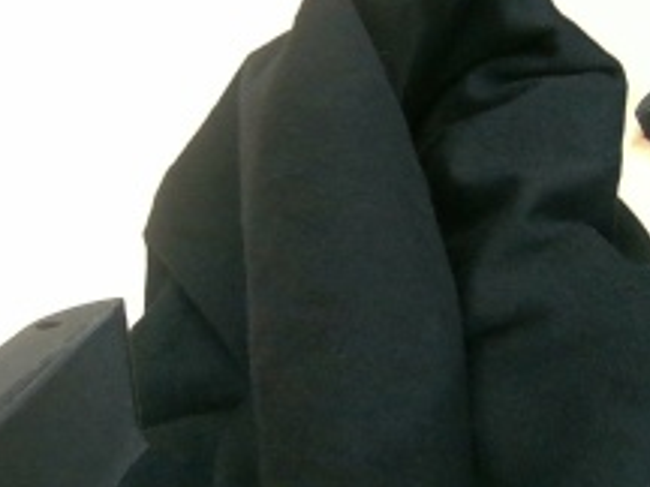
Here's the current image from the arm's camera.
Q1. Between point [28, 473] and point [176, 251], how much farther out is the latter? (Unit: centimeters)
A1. Relative to the camera, point [176, 251] is deeper than point [28, 473] by 13.4 centimetres.

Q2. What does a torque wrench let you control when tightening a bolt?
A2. The amount of torque applied

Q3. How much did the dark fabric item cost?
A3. I can't tell its price from the photo.

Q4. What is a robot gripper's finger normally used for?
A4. Grasping and holding objects

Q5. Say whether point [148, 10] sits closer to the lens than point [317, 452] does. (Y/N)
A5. N

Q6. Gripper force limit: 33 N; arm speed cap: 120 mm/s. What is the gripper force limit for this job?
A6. The gripper force limit is 33 N.

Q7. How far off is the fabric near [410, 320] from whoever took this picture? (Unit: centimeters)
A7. Seen from the camera, the fabric near [410, 320] lies at a depth of 12.2 centimetres.

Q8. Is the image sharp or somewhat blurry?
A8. Somewhat blurry

